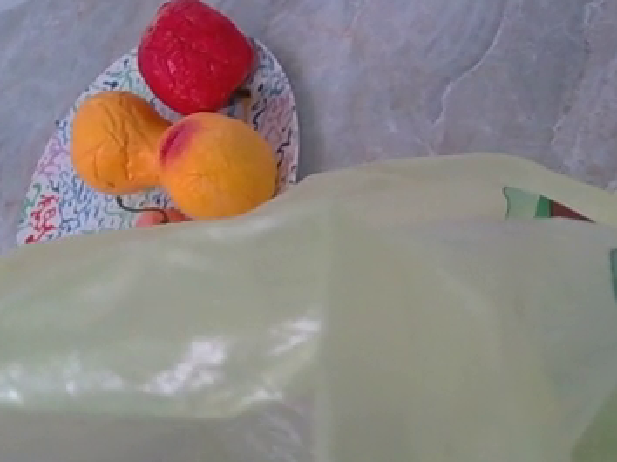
spatial distance the red fruit @ (194,54) to the patterned plate @ (58,208): 186 millimetres.
the red fruit @ (194,54) width: 59 millimetres.
the red fruit @ (194,54) depth: 393 millimetres.
